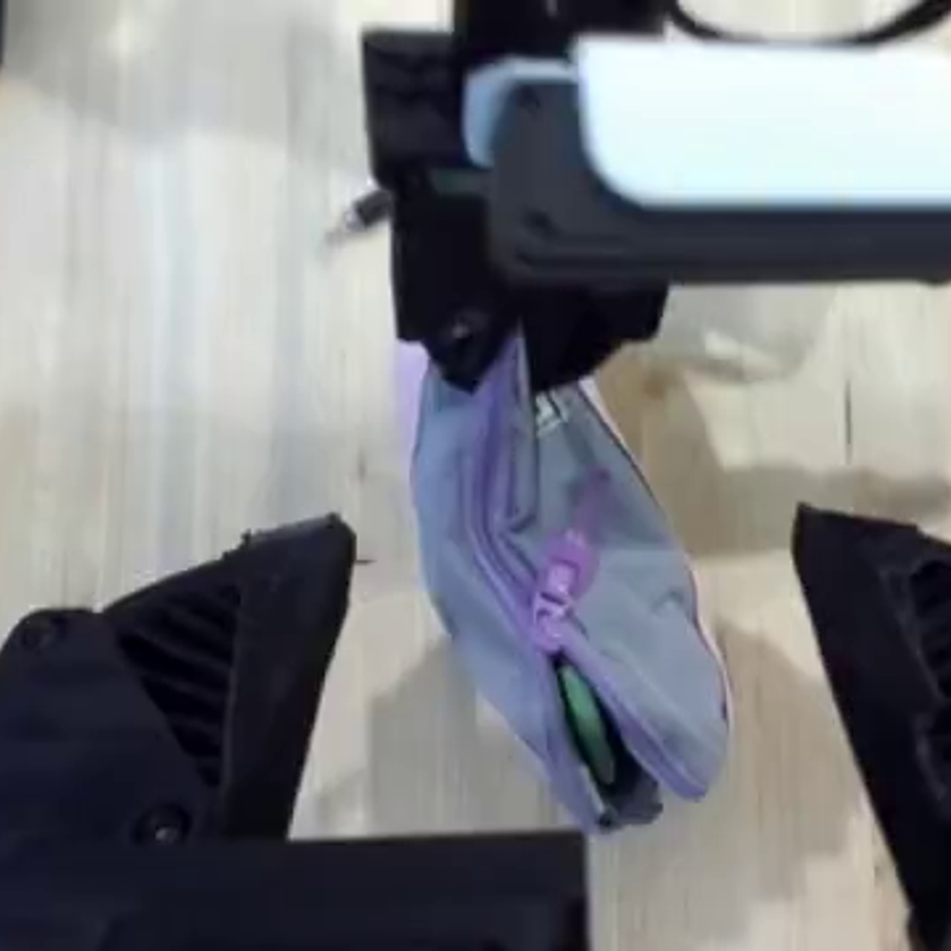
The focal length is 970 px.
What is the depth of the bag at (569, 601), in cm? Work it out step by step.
Real size ≈ 15.1 cm
Edge pixels: (464, 391), (663, 788)
Size in the image = √((663 − 464)² + (788 − 391)²) = 444 px
Distance from the camera = focal length × real size ÷ size in the image = 970 × 15.1 ÷ 444 = 33.0 cm
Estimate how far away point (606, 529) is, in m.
0.350
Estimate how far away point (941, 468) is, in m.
0.418
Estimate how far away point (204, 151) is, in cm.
43.8
